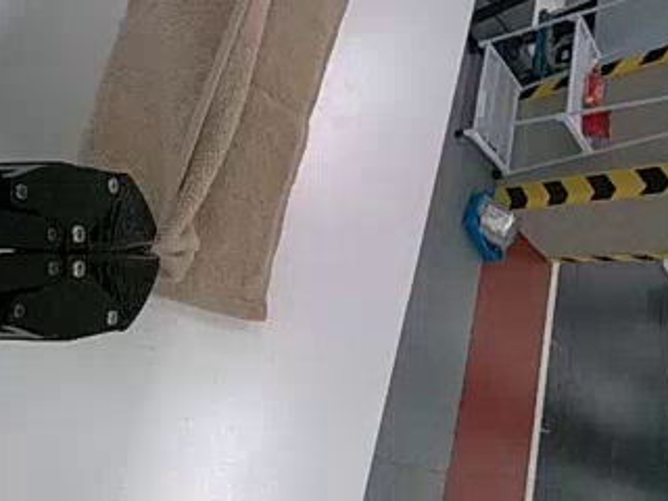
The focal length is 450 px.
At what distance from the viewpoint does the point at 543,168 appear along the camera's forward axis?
224.4cm

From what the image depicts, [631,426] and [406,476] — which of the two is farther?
[631,426]

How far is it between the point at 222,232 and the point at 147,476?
178mm

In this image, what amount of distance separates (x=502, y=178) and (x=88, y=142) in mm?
2374

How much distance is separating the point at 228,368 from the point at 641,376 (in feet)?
16.85

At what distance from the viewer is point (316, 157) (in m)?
0.43

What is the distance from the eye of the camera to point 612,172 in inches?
79.57

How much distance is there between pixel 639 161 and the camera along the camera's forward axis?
1.96 m

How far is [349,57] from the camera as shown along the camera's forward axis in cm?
47.4

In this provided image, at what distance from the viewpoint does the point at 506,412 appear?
2.42 metres

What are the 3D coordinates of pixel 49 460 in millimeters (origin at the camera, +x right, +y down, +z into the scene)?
(-172, 127, 263)

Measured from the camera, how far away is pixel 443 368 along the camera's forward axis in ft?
6.61

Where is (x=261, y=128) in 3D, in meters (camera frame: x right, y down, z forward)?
(-0.059, -0.099, 0.363)

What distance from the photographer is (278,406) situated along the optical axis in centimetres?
38.5

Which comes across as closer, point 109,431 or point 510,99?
point 109,431

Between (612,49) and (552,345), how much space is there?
1.70 metres

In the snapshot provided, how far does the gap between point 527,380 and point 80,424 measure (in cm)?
271.9

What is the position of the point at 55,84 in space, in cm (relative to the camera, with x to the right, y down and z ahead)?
(-17.6, -10.5, 27.4)

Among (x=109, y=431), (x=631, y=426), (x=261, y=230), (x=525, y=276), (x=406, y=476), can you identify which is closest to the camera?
(x=109, y=431)

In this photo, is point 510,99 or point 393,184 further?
point 510,99

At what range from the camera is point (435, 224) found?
2.02m

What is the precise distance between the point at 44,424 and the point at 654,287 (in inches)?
230.53

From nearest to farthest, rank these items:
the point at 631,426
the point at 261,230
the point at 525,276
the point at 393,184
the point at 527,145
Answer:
the point at 261,230 < the point at 393,184 < the point at 527,145 < the point at 525,276 < the point at 631,426
